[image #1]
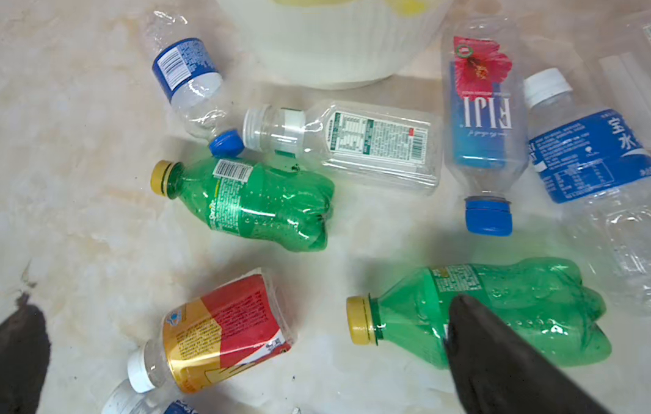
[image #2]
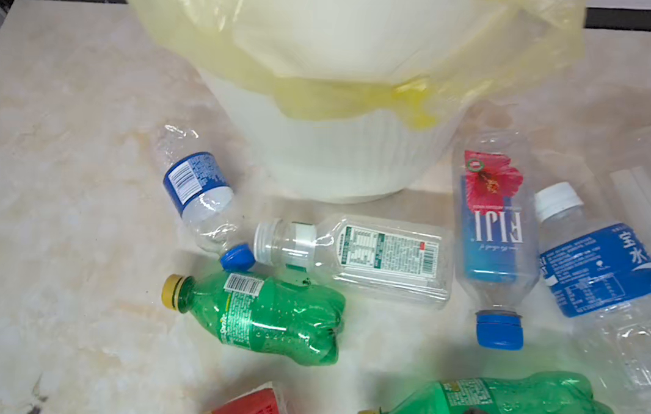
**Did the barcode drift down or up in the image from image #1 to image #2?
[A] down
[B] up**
A

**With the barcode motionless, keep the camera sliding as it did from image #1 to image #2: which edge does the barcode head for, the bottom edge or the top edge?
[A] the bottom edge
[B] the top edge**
A

